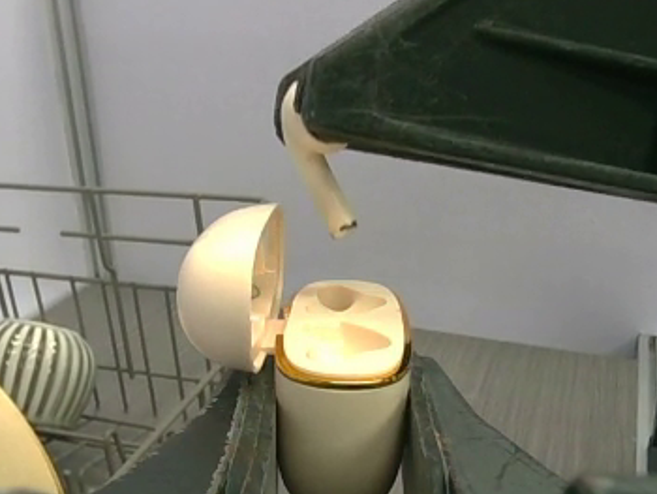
distant one of pixel [410, 376], pixel [196, 119]: Pixel [196, 119].
distant one of pixel [612, 414], pixel [244, 391]: Pixel [612, 414].
distant one of pixel [68, 431], pixel [599, 401]: Pixel [599, 401].
Distance (pixel [410, 376], pixel [612, 414]): 62.7 centimeters.
